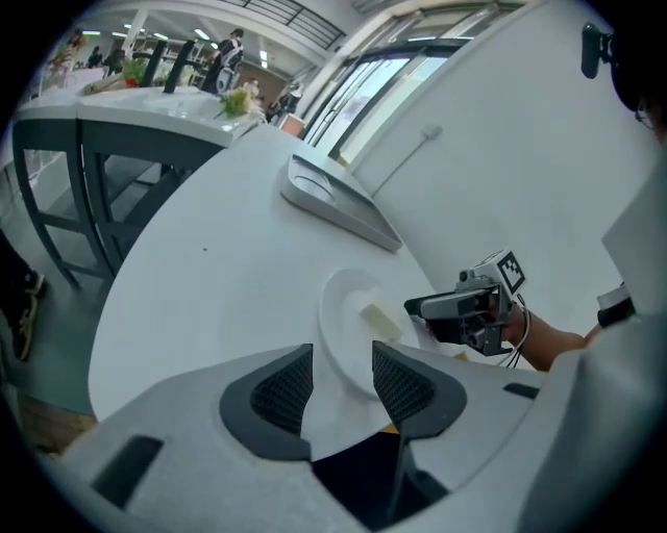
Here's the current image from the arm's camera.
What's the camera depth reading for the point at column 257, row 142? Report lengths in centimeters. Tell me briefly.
Close to 35.6 cm.
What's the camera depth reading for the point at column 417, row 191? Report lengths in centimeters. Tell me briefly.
Close to 68.8 cm.
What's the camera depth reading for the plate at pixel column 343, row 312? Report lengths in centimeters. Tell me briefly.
Close to 16.3 cm.
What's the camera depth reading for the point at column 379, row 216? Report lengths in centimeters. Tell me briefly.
Close to 48.5 cm.
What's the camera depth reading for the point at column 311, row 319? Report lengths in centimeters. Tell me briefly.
Close to 13.9 cm.
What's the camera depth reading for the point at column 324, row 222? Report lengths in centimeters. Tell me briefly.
Close to 27.1 cm.
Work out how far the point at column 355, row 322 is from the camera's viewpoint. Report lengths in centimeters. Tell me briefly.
16.4 cm from the camera.
